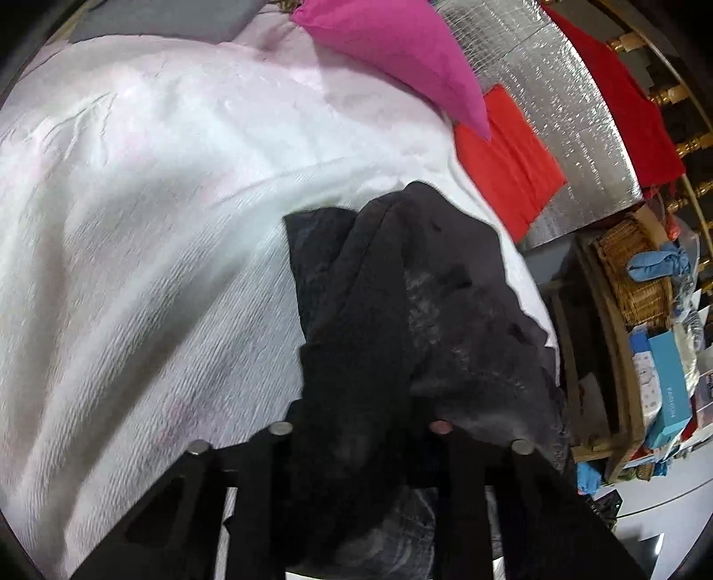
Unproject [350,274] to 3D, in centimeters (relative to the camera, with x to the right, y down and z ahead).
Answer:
(-0.3, -1.7, 14.2)

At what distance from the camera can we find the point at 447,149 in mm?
428

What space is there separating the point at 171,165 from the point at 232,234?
6.2 centimetres

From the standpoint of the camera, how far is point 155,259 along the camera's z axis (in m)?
0.10

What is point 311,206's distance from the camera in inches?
7.18

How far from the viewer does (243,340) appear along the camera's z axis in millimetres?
125

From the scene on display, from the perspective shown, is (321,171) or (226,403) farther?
(321,171)

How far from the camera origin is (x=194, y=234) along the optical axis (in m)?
0.12

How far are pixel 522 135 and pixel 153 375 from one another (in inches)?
37.31

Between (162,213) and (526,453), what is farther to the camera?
(162,213)

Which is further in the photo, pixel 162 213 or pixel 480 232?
pixel 480 232

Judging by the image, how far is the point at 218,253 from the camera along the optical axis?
12.3cm

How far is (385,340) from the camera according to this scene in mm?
122

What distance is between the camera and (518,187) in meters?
0.64

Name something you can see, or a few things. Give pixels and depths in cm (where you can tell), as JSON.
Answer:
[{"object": "white bedspread", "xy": [134, 246], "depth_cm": 9.4}, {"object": "black garment", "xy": [401, 312]}, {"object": "red cloth", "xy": [513, 165], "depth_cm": 61.2}, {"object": "magenta pillow", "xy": [401, 54]}]

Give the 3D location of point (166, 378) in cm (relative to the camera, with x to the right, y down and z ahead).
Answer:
(-8.1, 3.1, 9.4)

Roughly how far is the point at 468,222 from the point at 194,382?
0.902 ft

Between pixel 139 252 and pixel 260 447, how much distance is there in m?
0.10
